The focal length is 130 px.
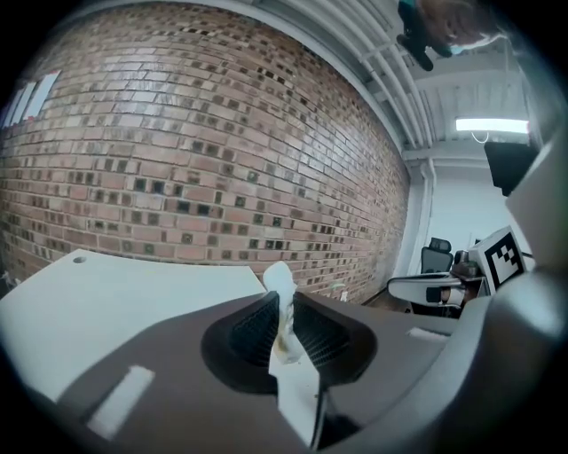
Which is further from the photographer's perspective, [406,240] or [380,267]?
[406,240]

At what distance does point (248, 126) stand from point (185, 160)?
0.31 meters

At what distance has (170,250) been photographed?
0.43 metres

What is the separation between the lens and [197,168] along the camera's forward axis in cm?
43.7

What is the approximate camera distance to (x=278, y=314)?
102 millimetres

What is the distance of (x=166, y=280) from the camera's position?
330 mm

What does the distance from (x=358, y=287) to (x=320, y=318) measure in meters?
1.64

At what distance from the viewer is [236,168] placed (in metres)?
0.52

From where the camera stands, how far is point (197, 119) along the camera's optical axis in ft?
1.28

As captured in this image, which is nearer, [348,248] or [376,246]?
[348,248]

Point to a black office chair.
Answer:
[437, 258]

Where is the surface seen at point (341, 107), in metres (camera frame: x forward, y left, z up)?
(0.771, -0.439, 0.906)

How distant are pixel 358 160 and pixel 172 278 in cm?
134.4

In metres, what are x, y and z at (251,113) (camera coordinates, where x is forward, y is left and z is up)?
(0.493, 0.147, 0.518)

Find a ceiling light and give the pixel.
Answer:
[493,125]

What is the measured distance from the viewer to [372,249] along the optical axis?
52.10 inches

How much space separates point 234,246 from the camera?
0.57 m

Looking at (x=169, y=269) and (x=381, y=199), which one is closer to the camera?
(x=169, y=269)

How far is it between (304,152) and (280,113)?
0.25m
